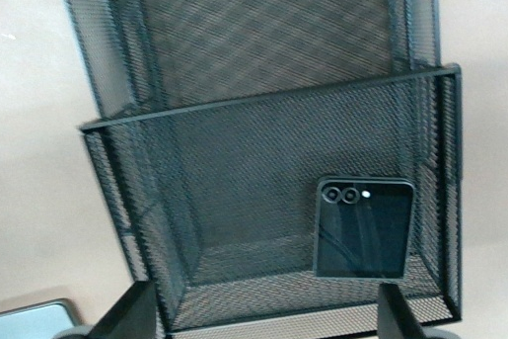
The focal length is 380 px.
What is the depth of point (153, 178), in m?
0.34
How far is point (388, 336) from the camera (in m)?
0.13
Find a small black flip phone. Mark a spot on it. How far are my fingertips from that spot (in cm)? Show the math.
Where the fingertips would meet: at (270, 293), depth: about 16.4 cm
Small black flip phone: at (365, 229), depth: about 28.6 cm
Ahead = object depth - fingertip depth = 28.6 - 16.4 = 12.2 cm
Right of the fingertips: about 6.3 cm
Down from the fingertips: about -0.3 cm
Total distance = sqrt(ahead^2 + right^2 + down^2) = sqrt(12.2^2 + 6.3^2 + (-0.3)^2) = 13.7 cm
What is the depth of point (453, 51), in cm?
38.9
